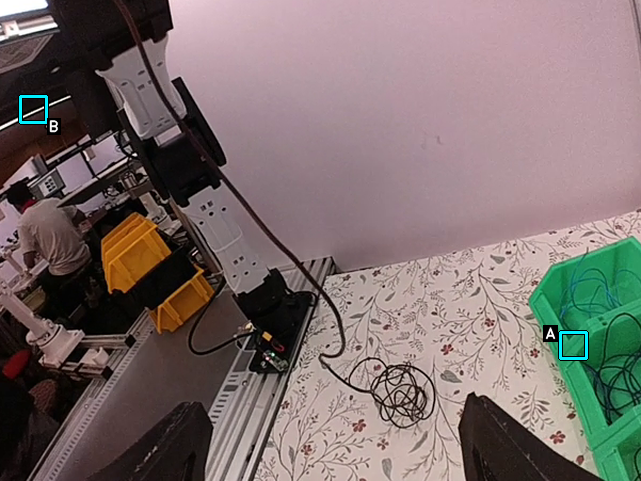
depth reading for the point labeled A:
33.1 cm
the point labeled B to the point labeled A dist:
523.8 cm
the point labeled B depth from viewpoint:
337.0 cm
